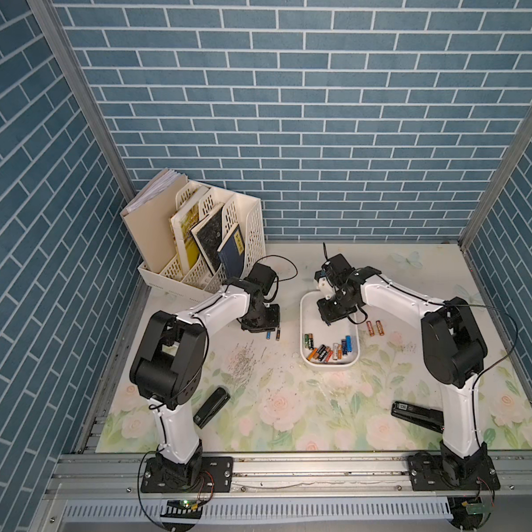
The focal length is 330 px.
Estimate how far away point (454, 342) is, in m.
0.546
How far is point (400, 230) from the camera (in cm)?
123.1
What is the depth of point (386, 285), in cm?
67.4
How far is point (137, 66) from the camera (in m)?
0.811
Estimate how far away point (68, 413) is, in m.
0.800
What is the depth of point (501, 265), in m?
1.067
